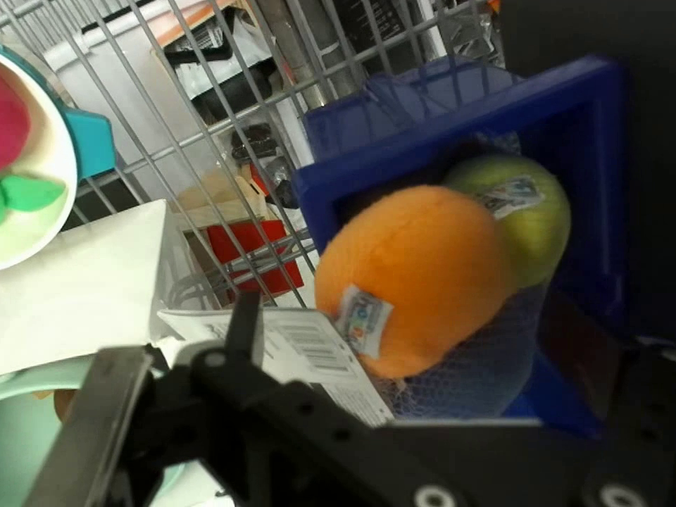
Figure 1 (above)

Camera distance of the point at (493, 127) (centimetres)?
20.5
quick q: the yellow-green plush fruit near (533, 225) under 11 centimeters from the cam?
no
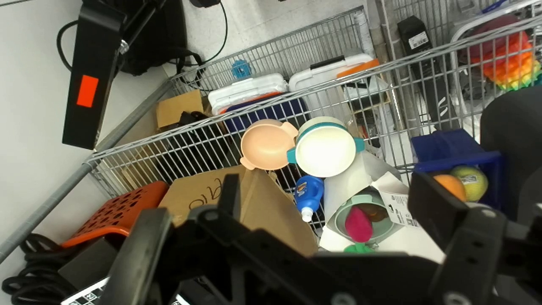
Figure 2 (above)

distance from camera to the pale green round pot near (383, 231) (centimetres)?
65.4
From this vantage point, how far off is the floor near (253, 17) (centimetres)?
128.1
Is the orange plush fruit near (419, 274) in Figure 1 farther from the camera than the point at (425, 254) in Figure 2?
no
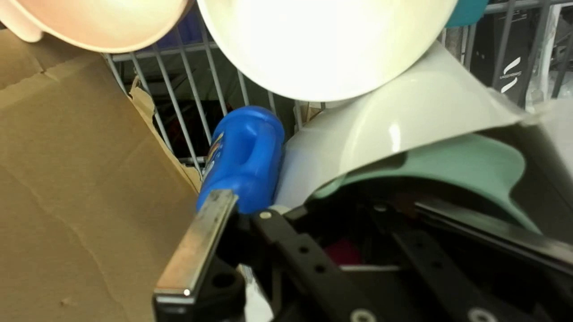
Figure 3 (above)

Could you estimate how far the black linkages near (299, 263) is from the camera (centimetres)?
8.7
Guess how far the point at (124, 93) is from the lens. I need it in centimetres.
26.6
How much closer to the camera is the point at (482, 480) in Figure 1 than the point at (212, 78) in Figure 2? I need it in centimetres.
134.6
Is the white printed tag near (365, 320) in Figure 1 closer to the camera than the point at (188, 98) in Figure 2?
yes
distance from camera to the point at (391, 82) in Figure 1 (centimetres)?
30.8
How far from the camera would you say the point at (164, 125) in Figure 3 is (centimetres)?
28.8
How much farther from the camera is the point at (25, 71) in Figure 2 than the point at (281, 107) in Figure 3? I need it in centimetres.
49.2
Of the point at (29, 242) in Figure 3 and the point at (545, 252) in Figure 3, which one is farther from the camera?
point at (29, 242) in Figure 3
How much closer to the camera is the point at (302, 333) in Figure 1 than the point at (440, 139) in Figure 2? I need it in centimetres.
44.9
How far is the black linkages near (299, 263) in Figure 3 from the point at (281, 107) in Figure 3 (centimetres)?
20.2
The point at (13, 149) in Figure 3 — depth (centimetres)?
17.9
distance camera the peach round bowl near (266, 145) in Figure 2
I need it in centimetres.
72.6
